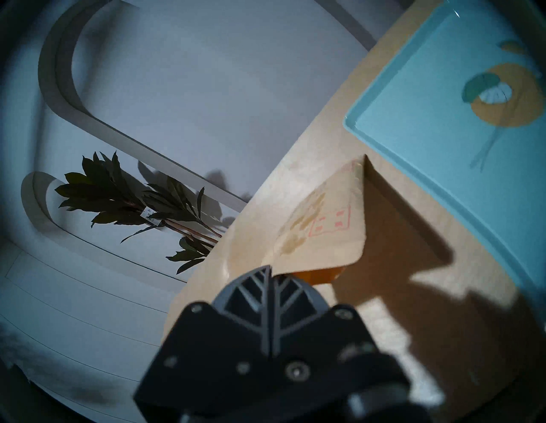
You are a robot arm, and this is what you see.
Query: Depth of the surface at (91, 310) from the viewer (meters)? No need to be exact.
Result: ~1.9 meters
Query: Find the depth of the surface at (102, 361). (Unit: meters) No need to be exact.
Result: ~1.6 meters
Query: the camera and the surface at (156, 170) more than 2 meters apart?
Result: no
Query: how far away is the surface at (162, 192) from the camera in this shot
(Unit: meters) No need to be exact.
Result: ~1.3 meters
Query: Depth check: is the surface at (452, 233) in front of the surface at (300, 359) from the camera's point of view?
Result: no
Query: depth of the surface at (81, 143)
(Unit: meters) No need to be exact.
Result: ~1.1 meters
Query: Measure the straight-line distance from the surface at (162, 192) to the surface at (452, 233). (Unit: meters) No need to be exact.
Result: ~1.4 meters
